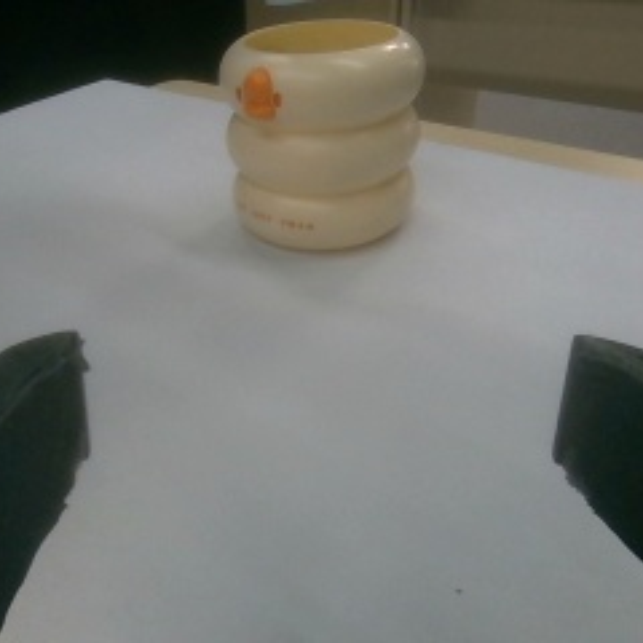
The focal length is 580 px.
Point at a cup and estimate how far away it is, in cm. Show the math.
Location: (322, 132)
Opposite edges: (229, 135), (419, 135)
Size in the image = 419 - 229 = 190 px
Actual size ≈ 9.6 cm
Depth = focal length × actual size / size in the image = 580 × 9.6 / 190 = 29.3 cm
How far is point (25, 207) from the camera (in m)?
0.381
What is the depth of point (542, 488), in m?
0.190
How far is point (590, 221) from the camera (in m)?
0.325
